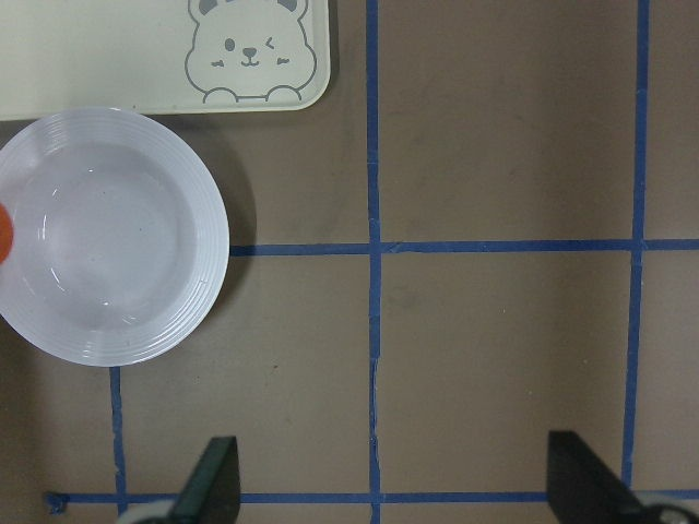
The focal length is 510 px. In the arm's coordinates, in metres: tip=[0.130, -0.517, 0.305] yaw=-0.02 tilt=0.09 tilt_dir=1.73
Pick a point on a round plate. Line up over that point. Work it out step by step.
Round plate: at (113, 270)
Going straight down, the gripper lands at: (371, 315)
Error right in the picture ~ -0.236 m
Error up in the picture ~ 0.047 m
Picture right, in the arm's axes = (cos(yaw), sin(yaw)) = (cos(-0.02), sin(-0.02)) = (1.000, -0.020)
Picture up, in the arm's axes = (-sin(yaw), cos(yaw)) = (0.020, 1.000)
Move = error right * picture right + error up * picture up = -0.236 * (1.000, -0.020) + 0.047 * (0.020, 1.000) = (-0.235, 0.052) m
Goal = tip + move = (0.130, -0.517) + (-0.235, 0.052) = (-0.105, -0.465) m
Length of the move = sqrt((-0.235)**2 + 0.052**2) = 0.241 m
Lined up to begin with (within 0.02 m)? 0.241 >= 0.02, so no
